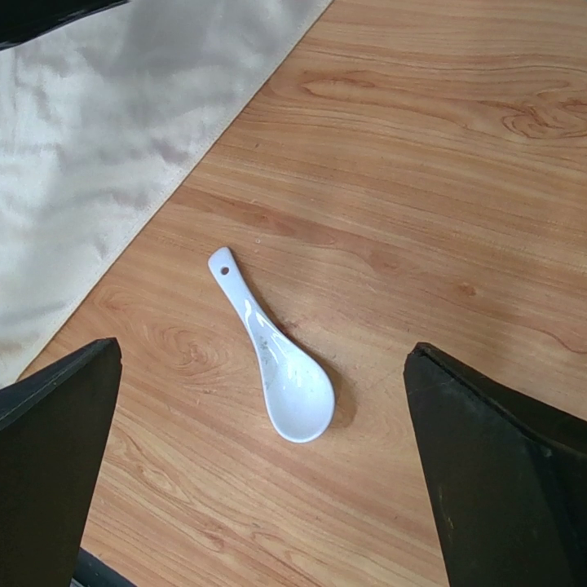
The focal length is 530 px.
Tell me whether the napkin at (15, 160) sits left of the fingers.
Yes.
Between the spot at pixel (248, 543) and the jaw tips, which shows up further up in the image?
In the image, the jaw tips appear further up.
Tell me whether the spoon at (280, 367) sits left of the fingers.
No.
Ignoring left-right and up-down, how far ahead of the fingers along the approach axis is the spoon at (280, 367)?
Looks like 8.8 cm.
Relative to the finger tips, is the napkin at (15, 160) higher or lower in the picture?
In the picture, the napkin at (15, 160) appears higher than the finger tips.
